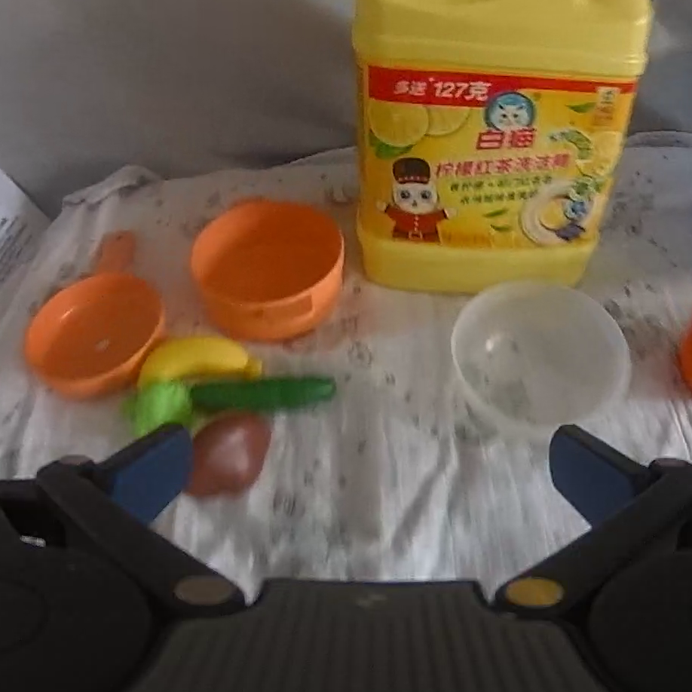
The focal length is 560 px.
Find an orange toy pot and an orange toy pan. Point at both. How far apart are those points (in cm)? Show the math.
Orange toy pot: at (265, 269), depth ≈ 35.6 cm
Orange toy pan: at (94, 332), depth ≈ 32.8 cm
Gap in the image plane ≈ 11.6 cm
Depth gap = 35.6 − 32.8 = 2.8 cm
Distance = √(gap in the image plane² + depth gap²) = √(11.6² + 2.8²) = 11.9 cm
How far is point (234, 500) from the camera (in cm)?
25.7
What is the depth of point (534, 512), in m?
0.25
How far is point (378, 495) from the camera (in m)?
0.26
